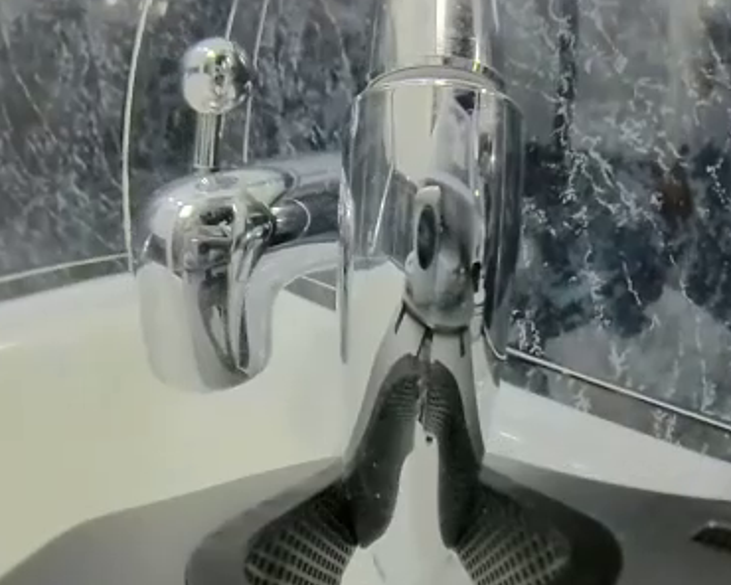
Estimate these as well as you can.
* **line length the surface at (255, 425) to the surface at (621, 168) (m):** 0.251
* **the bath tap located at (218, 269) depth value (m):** 0.076
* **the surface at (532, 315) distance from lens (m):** 0.153
